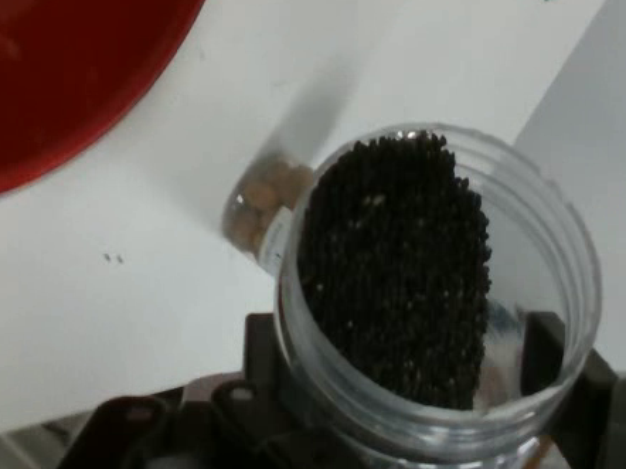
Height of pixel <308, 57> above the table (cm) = 0.0
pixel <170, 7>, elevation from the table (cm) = 5.6
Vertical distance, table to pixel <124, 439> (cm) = 16.9
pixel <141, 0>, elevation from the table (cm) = 4.8
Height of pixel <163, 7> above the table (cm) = 5.4
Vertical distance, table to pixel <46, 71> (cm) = 3.9
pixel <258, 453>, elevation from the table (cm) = 18.9
